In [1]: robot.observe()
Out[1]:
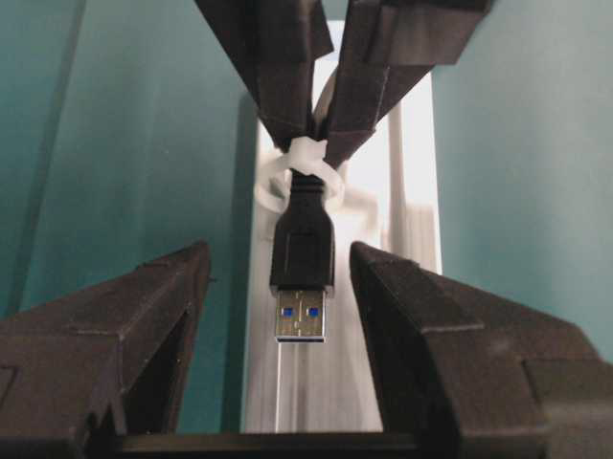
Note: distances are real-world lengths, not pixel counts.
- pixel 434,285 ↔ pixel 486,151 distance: 12.9 cm
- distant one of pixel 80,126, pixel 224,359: Pixel 80,126
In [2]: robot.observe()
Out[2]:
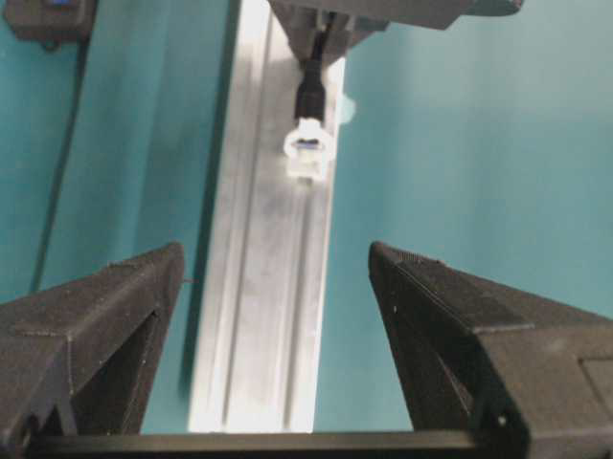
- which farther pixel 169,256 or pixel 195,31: Pixel 195,31
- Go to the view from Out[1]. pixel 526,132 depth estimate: 22.7 cm
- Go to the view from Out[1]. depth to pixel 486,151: 22.5 cm
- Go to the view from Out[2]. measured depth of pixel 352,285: 33.3 cm
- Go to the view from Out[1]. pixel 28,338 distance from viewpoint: 8.7 cm
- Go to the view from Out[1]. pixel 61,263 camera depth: 21.6 cm
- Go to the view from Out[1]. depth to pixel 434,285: 11.1 cm
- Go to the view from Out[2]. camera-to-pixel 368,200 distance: 34.4 cm
